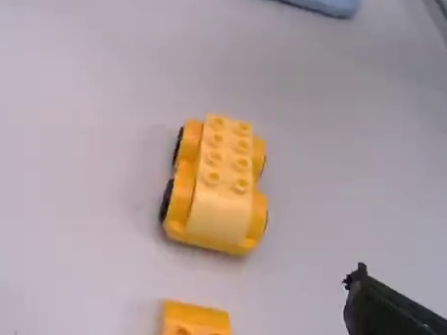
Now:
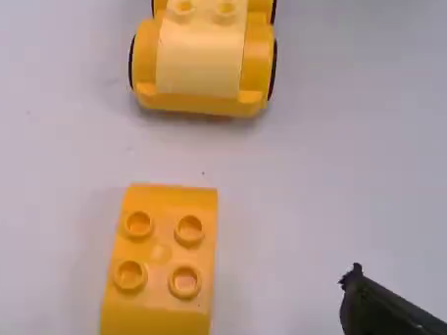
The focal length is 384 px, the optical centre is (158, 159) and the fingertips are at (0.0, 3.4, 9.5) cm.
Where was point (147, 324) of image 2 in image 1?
out of view
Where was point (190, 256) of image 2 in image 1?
out of view
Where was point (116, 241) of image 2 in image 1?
out of view
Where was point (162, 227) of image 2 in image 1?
out of view
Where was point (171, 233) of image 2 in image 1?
out of view
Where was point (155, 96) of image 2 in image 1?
[182, 233]
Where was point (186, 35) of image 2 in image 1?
[214, 198]
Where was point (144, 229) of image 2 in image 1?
out of view
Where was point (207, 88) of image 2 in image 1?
[222, 235]
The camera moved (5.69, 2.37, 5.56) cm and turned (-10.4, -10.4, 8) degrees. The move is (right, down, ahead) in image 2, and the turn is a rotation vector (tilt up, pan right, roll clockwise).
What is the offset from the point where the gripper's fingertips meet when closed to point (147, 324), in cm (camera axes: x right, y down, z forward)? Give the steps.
Same point in image 1: out of view, so can't triangulate
Depth by eye ≈ 10.8 cm
Right of the camera = (x − centre x) × depth ÷ focal length = (147 − 158) × 10.8 ÷ 384 = -0.3 cm
Down from the camera = (y − centre y) × depth ÷ focal length = (324 − 159) × 10.8 ÷ 384 = 4.6 cm
Offset = (right, down, depth) − fingertips = (-0.3, 4.6, 10.8) − (0.0, 3.4, 9.5) = (-0.3, 1.2, 1.3) cm
Between the fingers? maybe
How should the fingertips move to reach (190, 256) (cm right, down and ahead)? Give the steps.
Same point in image 1: out of view, so can't triangulate
Depth by eye ≈ 11.6 cm
Right of the camera = (x − centre x) × depth ÷ focal length = (190 − 158) × 11.6 ÷ 384 = 1.0 cm
Down from the camera = (y − centre y) × depth ÷ focal length = (256 − 159) × 11.6 ÷ 384 = 2.9 cm
Offset = (right, down, depth) − fingertips = (1.0, 2.9, 11.6) − (0.0, 3.4, 9.5) = (1.0, -0.5, 2.1) cm
Between the fingers? no
